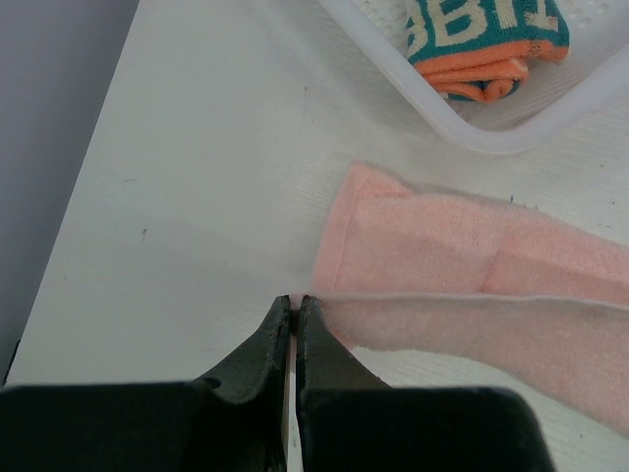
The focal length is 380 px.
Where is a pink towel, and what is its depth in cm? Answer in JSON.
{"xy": [394, 238], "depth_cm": 26.5}
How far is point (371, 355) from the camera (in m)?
0.290
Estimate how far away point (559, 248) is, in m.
0.259
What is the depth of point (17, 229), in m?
0.337
